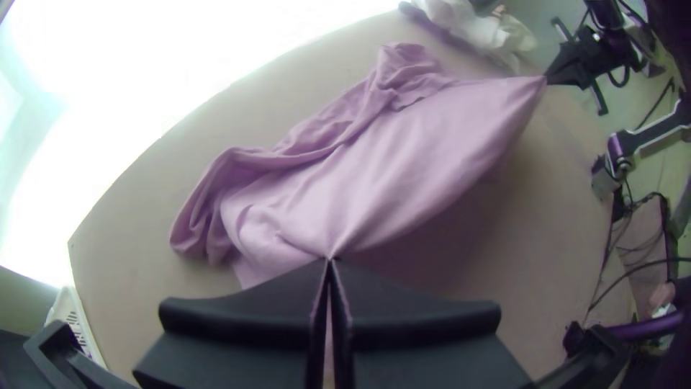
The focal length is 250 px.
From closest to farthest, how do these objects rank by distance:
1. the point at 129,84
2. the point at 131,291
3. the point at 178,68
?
the point at 131,291 < the point at 129,84 < the point at 178,68

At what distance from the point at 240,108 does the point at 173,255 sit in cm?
25.4

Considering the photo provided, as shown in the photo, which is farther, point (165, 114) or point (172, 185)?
point (165, 114)

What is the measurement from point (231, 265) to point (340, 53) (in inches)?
16.44

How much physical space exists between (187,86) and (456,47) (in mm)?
610

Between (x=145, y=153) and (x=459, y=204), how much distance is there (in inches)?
20.32

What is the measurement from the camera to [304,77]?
400mm

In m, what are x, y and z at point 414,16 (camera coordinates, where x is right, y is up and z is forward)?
(0.216, 0.455, 0.469)

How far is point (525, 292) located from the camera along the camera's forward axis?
0.240 m

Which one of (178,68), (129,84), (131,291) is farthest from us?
(178,68)

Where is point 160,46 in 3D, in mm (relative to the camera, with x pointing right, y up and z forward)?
(-339, 309, 344)

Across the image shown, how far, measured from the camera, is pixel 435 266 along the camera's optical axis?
0.267m

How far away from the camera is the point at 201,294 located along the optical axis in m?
0.264

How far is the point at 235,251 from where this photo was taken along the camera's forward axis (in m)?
0.278

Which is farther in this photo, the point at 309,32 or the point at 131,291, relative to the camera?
the point at 309,32

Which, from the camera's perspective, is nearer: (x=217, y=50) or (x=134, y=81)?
(x=134, y=81)

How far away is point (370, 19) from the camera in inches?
19.34

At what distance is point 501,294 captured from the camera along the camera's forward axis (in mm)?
245

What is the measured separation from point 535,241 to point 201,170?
1.667 feet

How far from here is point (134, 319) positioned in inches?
9.70

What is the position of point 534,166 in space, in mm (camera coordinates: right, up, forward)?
(353, 56, 314)

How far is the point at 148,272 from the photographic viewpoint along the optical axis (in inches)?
10.82

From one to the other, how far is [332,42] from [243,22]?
214mm
